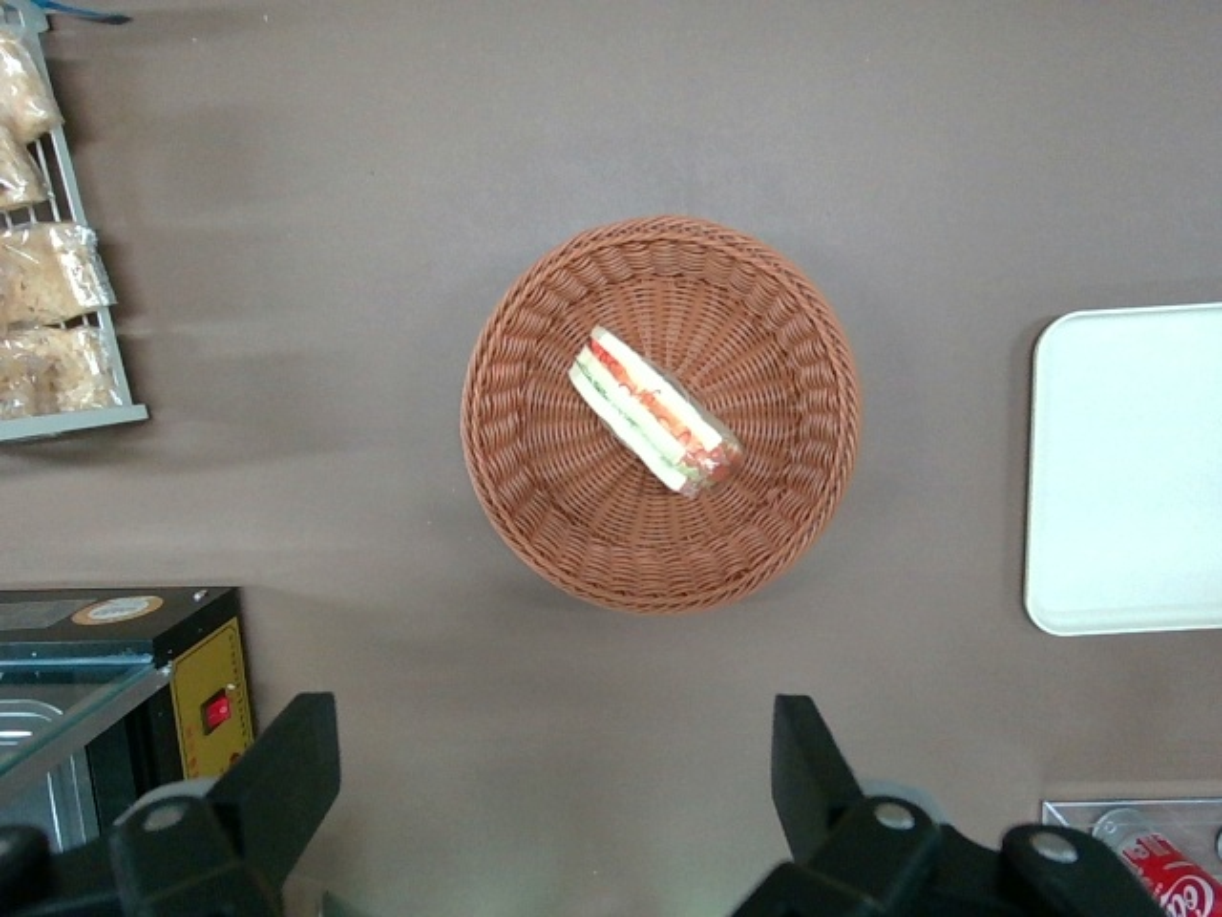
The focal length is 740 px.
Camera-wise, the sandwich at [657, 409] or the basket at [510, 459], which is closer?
sandwich

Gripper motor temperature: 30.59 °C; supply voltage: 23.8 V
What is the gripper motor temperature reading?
30.59 °C

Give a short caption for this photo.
Wrapped sandwich in a wicker basket

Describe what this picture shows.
A wrapped sandwich lies in a round brown wicker basket on a grey surface, with a rack of wrapped food, a black and yellow appliance, a pale tray and a red can around it, and black gripper fingers at the bottom.

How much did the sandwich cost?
I can't tell the sandwich's price from the photo.

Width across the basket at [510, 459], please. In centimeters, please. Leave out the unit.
29.3

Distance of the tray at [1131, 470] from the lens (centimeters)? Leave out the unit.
59.4

